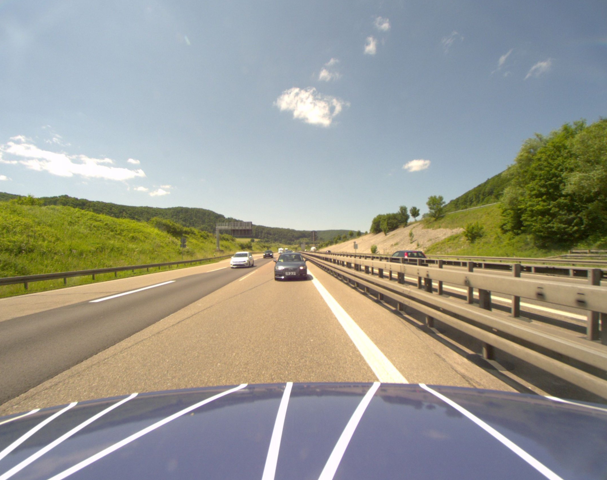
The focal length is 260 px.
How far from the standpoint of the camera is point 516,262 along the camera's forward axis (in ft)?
76.5

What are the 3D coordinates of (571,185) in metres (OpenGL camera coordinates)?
(19.81, 3.96, -20.66)

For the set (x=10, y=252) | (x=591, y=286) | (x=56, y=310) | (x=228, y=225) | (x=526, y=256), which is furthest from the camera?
(x=228, y=225)

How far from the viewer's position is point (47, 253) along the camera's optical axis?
1647cm

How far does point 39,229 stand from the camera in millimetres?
19134

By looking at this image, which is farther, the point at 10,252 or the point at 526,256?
the point at 526,256

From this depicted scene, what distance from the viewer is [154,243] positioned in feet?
118

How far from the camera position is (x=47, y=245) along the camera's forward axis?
17.2 meters

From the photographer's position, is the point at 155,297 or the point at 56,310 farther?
the point at 155,297

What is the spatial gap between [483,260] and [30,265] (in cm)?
3667

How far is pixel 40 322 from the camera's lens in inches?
244

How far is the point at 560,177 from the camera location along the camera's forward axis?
23.3 metres

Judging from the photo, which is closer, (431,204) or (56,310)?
(56,310)

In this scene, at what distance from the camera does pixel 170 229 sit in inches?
1950

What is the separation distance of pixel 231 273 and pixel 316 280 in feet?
27.8

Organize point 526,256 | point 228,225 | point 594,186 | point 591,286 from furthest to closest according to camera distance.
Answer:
point 228,225 > point 526,256 > point 594,186 > point 591,286

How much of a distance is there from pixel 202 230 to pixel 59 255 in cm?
5389

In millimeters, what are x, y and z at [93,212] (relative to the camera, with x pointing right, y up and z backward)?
(-25638, 3263, -30142)

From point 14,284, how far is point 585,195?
120 feet

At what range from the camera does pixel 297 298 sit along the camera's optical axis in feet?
28.1

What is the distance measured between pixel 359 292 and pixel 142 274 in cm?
1735

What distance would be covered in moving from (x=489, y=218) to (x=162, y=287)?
157 ft

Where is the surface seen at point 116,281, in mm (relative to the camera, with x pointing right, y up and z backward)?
(-12102, -2669, -15852)
